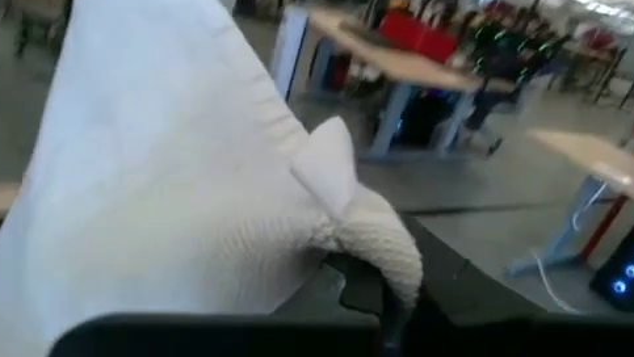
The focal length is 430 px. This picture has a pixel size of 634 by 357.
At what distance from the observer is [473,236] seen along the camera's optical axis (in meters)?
2.637

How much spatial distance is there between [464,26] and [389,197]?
1.713 metres

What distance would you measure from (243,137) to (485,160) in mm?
3989

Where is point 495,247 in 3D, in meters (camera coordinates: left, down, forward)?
(-1.115, 0.429, 2.608)

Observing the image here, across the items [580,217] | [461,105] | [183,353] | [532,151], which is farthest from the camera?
[532,151]

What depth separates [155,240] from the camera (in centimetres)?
11.8

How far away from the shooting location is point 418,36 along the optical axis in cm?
321.6

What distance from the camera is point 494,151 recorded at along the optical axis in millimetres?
4055

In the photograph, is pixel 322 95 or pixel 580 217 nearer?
pixel 580 217

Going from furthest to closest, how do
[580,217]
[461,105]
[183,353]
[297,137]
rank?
[461,105] > [580,217] > [297,137] > [183,353]

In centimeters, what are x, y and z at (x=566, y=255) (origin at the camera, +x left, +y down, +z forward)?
(-165.8, 51.0, 274.9)

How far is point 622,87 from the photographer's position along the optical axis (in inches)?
183.16

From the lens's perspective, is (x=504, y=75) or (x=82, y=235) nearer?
(x=82, y=235)

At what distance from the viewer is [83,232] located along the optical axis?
0.123 m

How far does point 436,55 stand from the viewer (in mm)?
3251

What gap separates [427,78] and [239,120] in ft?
9.210

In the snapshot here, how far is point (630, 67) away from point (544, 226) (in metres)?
2.918

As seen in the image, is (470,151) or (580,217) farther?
(470,151)

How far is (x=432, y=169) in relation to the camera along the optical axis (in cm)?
331.5

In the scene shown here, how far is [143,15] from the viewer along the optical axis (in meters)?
0.126

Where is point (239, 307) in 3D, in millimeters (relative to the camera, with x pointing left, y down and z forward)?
(20, 33, 112)

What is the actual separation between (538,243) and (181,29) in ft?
10.288
